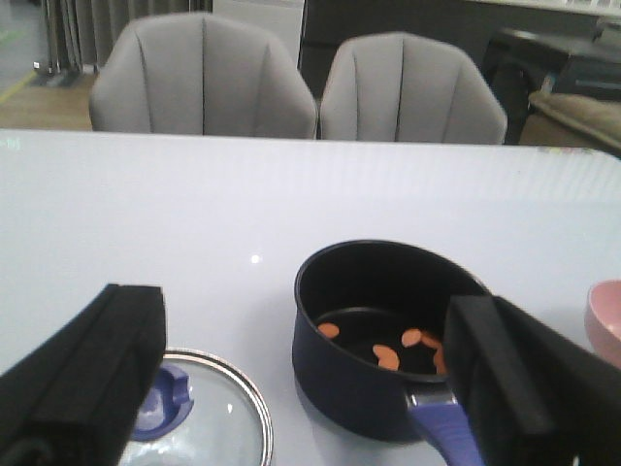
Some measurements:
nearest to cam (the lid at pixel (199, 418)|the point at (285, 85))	the lid at pixel (199, 418)
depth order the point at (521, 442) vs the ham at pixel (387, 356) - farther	the ham at pixel (387, 356)
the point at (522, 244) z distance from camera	66.2 centimetres
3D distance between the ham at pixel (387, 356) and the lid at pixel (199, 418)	16.7 centimetres
